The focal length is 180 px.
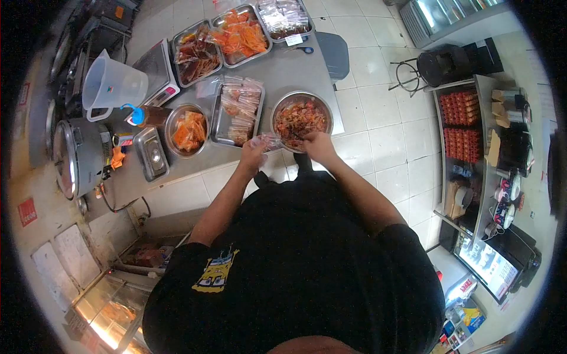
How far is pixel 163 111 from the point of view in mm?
605

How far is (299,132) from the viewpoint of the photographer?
0.66 meters

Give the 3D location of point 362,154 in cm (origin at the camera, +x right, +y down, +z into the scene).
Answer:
(68.0, -17.9, 150.8)

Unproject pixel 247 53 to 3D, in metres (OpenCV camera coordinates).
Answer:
(-0.153, -0.482, 0.592)

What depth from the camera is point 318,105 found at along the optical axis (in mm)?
628

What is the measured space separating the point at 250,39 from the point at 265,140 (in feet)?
1.38

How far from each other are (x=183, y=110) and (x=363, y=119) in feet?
4.57

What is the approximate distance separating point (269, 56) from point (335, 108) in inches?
13.13

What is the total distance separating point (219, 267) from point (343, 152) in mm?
1435

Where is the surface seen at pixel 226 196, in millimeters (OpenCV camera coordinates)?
(-165, 60, 483)

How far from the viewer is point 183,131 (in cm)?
62.3

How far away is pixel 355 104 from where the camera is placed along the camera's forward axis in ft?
4.63

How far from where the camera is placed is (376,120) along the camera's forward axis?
143.7 centimetres

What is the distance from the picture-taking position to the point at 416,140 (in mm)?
1479

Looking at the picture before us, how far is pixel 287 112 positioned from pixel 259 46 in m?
0.28

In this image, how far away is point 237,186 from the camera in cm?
50.4

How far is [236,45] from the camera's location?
562 millimetres

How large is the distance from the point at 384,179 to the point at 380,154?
0.820ft
